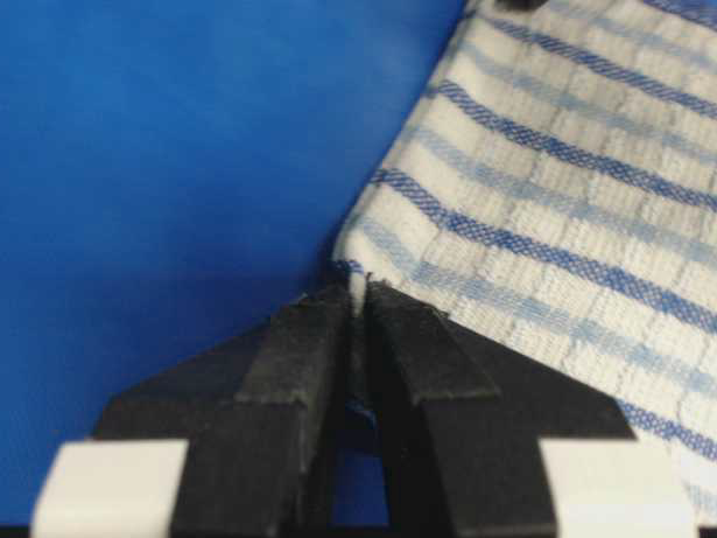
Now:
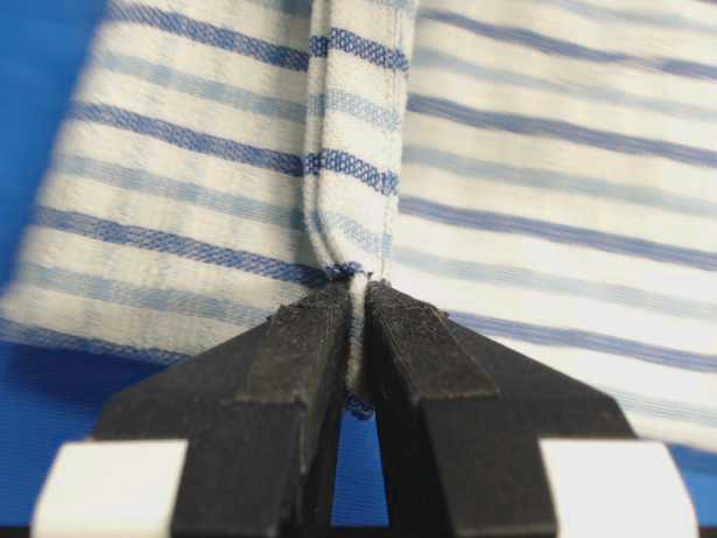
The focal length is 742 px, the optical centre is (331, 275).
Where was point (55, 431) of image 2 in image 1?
out of view
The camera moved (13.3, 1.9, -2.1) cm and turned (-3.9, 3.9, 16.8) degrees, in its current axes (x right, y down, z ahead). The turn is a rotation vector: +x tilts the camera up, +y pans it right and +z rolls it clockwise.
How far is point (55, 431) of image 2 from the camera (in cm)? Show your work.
Same point in image 1: out of view, so can't triangulate
Depth by eye ≈ 17.1 cm
